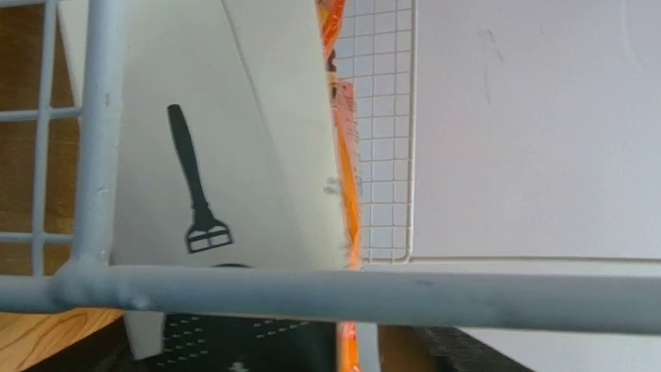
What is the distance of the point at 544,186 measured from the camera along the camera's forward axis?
21.44 inches

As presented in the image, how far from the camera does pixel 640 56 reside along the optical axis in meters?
0.500

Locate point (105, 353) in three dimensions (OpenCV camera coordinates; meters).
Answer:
(-0.036, 0.027, 0.088)

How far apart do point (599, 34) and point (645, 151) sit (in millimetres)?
109

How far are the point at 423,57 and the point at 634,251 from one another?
0.263 meters

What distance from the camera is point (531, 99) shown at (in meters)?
0.525

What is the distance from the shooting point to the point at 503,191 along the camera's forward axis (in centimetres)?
55.4

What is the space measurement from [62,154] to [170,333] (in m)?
0.087

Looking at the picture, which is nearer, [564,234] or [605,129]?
[605,129]

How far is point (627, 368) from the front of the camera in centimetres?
59.1

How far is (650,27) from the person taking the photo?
19.41 inches

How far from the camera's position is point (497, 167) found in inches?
21.57

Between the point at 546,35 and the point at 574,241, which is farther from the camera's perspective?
the point at 574,241

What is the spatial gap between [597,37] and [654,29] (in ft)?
0.139

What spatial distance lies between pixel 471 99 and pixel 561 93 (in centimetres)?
7.5

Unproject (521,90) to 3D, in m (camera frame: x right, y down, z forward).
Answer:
(0.167, -0.083, 0.525)

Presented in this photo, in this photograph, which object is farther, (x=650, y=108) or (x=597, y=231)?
(x=597, y=231)

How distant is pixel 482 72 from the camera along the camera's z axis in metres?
0.527

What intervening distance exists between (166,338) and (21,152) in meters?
0.083

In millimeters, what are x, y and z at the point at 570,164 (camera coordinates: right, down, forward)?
(215, -18, 534)

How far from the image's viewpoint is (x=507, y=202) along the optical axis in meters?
0.556
